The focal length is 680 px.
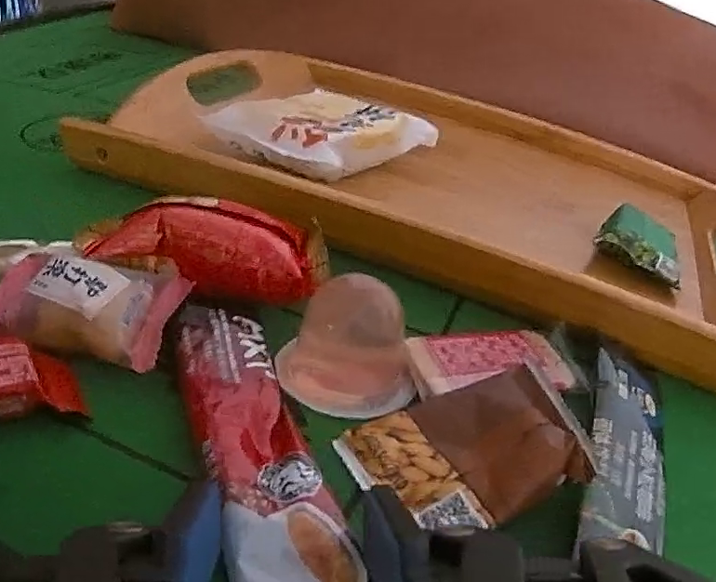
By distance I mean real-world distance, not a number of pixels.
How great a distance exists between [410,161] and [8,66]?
0.374 metres

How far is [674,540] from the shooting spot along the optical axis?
0.197m

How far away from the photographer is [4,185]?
32.9 cm

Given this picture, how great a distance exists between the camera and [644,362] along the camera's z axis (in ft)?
0.912

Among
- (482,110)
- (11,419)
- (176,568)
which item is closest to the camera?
(176,568)

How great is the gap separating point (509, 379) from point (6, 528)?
16.1 centimetres

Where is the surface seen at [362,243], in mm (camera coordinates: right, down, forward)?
(2, -21, 305)

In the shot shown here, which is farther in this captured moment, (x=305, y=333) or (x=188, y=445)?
(x=305, y=333)

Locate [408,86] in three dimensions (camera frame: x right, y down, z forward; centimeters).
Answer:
(4.0, -15.6, 51.4)

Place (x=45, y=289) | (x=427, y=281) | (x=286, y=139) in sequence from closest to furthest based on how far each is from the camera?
(x=45, y=289) < (x=427, y=281) < (x=286, y=139)

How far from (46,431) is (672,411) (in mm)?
231

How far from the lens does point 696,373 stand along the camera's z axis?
269mm

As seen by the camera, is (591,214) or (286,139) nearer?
(286,139)

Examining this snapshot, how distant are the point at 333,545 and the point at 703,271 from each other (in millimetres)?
297

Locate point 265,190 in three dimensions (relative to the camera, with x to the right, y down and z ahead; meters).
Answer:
(-0.042, -0.046, 0.312)

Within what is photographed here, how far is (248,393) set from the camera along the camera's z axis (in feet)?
0.645

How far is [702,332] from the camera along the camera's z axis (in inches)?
10.21

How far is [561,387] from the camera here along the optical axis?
247mm

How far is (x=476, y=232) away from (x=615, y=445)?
159mm

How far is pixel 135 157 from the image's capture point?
33.2 centimetres

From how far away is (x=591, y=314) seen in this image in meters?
0.277

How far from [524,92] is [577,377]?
1.186ft
